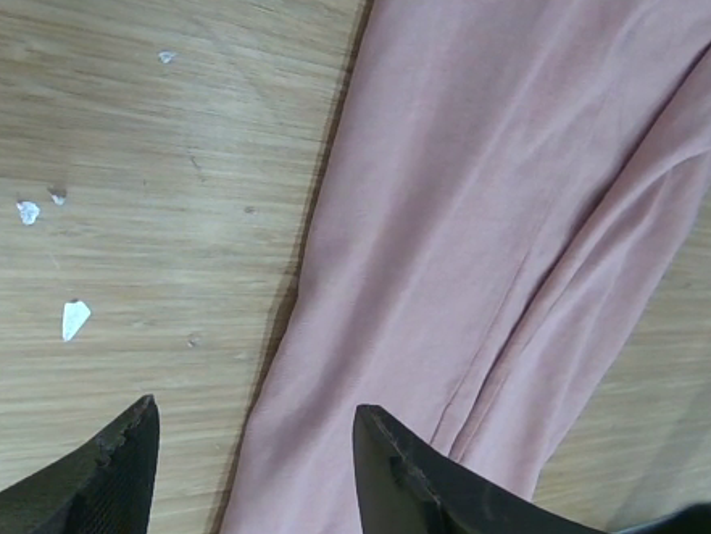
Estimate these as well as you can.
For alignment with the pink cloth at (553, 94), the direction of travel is right.
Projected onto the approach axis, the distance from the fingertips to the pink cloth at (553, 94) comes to 14.8 cm.
